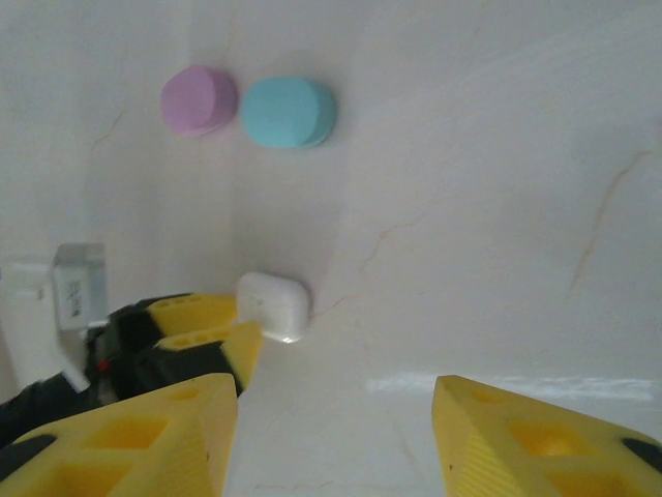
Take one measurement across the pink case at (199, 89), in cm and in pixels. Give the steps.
True span ≈ 4.6 cm
Opposite edges: (199, 65), (199, 135)
Span in the image = 135 − 65 = 70 px
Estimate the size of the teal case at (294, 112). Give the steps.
True span ≈ 6.0 cm
Opposite edges: (242, 112), (336, 112)
Span in the image = 336 − 242 = 94 px
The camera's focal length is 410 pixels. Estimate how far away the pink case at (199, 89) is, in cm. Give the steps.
Distance = focal length × true span / span in the image = 410 × 4.6 / 70 = 26.9 cm
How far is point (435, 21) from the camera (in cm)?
20.6
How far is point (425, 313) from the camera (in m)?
0.24
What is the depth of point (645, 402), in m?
0.19
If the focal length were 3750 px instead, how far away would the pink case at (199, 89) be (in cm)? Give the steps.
Distance = focal length × true span / span in the image = 3750 × 4.6 / 70 = 246.4 cm
